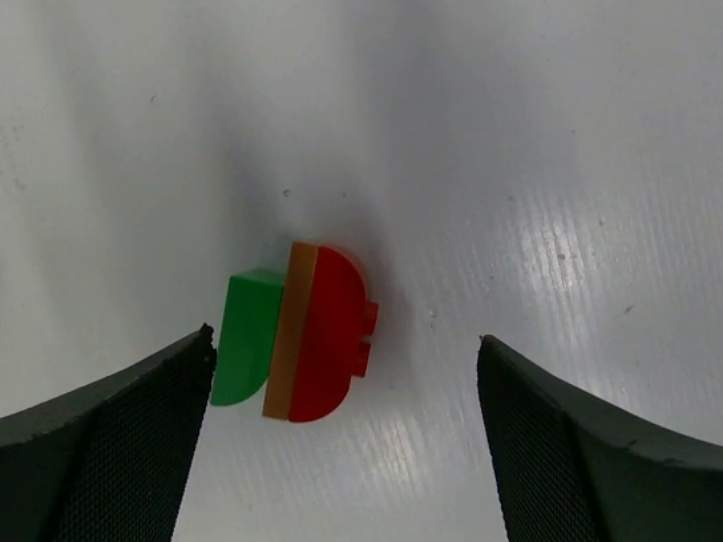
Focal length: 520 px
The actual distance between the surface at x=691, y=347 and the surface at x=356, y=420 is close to 5.4 inches.
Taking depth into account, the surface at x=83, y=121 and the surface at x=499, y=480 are 7.9 inches apart.
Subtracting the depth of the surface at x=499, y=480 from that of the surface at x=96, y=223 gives 3.5 inches.
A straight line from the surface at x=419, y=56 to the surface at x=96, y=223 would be 5.7 inches long.
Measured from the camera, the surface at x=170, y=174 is 8.2 inches away.
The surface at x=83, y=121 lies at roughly 8.2 inches from the camera.
